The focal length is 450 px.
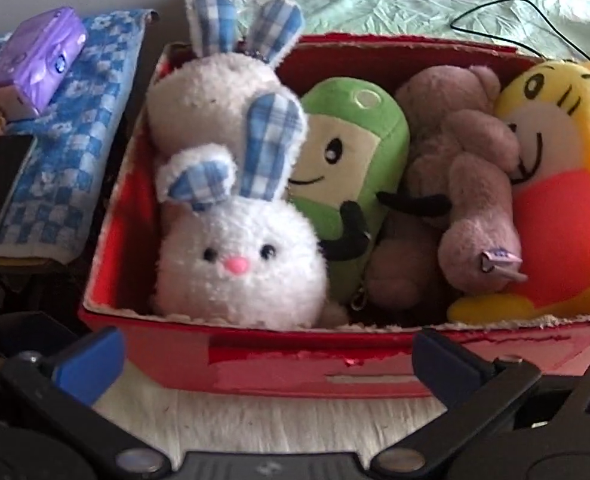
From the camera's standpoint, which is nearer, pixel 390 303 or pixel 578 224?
pixel 578 224

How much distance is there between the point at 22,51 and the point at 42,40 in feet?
0.090

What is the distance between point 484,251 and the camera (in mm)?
190

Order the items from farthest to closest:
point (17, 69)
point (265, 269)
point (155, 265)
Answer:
point (17, 69) → point (155, 265) → point (265, 269)

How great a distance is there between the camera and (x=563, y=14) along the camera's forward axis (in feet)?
1.689

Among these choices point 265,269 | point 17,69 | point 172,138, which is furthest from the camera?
point 17,69

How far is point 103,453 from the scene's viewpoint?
0.197 ft

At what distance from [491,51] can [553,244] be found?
0.464 ft

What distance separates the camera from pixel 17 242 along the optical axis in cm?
36.6

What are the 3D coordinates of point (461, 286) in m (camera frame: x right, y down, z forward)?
(0.080, 0.022, 0.203)

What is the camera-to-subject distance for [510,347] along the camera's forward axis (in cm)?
17.8

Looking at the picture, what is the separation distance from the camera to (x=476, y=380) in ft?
0.320

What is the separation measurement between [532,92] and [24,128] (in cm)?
52.0

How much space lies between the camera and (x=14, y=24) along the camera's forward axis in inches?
25.07

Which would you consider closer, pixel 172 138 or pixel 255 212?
pixel 255 212

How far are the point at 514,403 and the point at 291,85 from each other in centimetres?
25.3

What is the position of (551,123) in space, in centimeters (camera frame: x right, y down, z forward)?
(14.6, -6.4, 21.6)

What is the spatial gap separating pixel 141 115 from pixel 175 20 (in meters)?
0.544

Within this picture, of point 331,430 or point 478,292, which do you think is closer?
point 478,292

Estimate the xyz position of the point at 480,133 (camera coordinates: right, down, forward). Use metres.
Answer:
(0.101, -0.057, 0.221)

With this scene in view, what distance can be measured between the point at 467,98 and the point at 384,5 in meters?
0.357

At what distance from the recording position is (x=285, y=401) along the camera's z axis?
277 mm

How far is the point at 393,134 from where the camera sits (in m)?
0.235
